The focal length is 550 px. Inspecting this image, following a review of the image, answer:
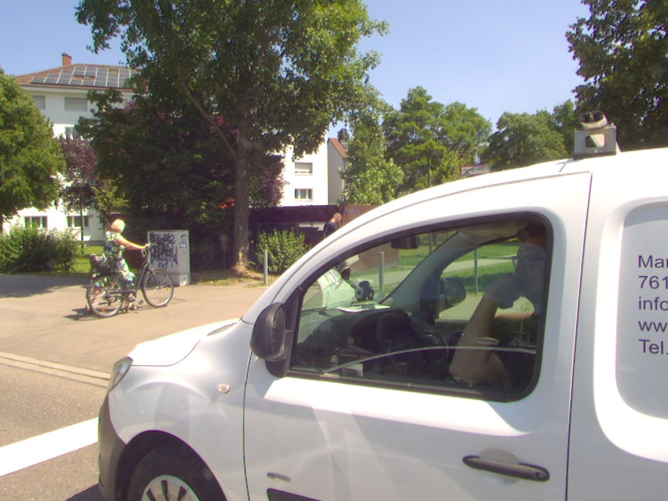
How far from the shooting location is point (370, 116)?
57.5ft

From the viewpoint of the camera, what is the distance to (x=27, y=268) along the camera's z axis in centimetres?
1915

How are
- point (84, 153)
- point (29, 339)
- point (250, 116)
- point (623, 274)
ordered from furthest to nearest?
point (84, 153), point (250, 116), point (29, 339), point (623, 274)

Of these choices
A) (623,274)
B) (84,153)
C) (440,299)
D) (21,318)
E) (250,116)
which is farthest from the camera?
(84,153)

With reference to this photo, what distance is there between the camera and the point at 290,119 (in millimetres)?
15865

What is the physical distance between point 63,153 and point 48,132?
1412mm

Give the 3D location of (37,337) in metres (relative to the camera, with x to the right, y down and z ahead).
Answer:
(-4.34, 1.22, 7.91)

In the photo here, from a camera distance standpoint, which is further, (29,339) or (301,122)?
(301,122)

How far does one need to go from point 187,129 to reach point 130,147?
1.95m

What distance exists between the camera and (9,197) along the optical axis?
27775 millimetres

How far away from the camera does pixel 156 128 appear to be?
53.1 feet

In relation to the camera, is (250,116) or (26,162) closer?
(250,116)

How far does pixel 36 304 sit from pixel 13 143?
22276 millimetres

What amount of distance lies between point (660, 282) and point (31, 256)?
2097 centimetres

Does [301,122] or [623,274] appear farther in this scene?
[301,122]

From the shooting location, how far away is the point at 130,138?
51.9ft

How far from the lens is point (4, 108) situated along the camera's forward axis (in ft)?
91.3

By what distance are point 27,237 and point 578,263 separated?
2094 cm

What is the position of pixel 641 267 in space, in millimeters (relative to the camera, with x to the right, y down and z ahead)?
(835, 44, 1555)

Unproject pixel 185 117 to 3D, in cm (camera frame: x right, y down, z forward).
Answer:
(-489, -419, 1782)

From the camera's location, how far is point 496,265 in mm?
1820

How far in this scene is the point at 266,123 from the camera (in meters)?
15.6

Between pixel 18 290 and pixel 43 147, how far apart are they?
65.2 feet
